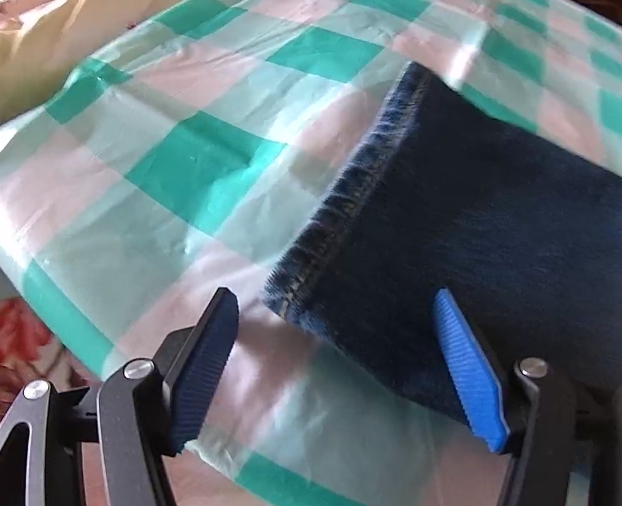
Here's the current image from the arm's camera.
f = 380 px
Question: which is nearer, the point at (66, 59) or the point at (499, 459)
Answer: point at (499, 459)

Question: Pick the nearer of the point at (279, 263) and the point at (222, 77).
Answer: point at (279, 263)

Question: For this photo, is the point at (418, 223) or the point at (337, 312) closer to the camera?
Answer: point at (337, 312)

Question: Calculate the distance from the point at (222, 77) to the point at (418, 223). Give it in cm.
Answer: 13.7

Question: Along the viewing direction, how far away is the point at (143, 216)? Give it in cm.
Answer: 14.5

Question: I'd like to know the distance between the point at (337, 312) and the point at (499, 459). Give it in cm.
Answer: 8.2

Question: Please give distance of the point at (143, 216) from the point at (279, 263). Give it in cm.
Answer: 6.3

